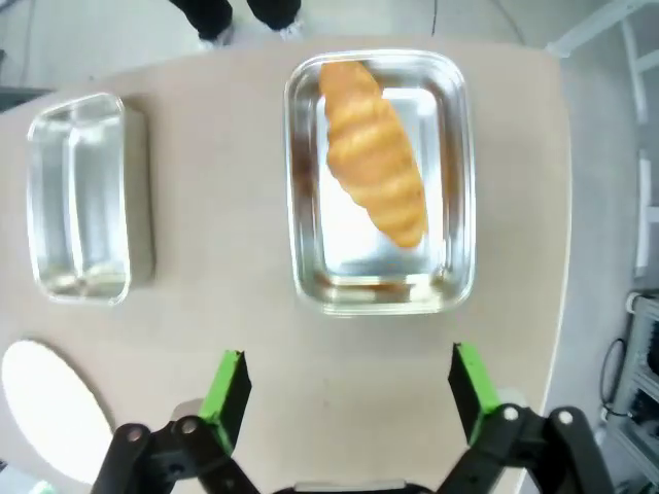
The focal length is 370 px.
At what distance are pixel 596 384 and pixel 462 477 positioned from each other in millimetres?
1591

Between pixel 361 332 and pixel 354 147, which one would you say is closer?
pixel 354 147

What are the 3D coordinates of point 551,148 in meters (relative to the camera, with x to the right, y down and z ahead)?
(0.193, -0.092, 0.276)

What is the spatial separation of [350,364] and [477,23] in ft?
3.948

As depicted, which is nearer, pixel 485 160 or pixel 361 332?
pixel 485 160

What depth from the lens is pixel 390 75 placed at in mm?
257

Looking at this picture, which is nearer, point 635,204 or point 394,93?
point 394,93

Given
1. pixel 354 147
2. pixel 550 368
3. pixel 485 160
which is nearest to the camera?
pixel 354 147

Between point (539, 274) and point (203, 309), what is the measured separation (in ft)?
1.003

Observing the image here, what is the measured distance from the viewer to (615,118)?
39.89 inches

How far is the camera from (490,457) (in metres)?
0.078

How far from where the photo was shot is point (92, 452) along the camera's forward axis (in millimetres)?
370

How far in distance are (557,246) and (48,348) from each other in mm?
571

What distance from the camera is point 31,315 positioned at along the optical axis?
0.355 meters

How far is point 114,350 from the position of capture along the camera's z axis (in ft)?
1.137

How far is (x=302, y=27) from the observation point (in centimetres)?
106.0

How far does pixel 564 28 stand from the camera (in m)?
0.970

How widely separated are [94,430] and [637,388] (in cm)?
161.5

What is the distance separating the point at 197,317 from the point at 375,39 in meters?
0.293

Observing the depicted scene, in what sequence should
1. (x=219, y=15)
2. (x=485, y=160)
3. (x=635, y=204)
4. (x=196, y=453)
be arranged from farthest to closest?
(x=635, y=204) → (x=219, y=15) → (x=485, y=160) → (x=196, y=453)

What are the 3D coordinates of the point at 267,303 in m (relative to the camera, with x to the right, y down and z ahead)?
(-0.055, 0.042, 0.320)

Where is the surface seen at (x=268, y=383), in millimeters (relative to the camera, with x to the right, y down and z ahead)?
(-58, 121, 333)

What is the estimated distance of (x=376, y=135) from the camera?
0.221 meters
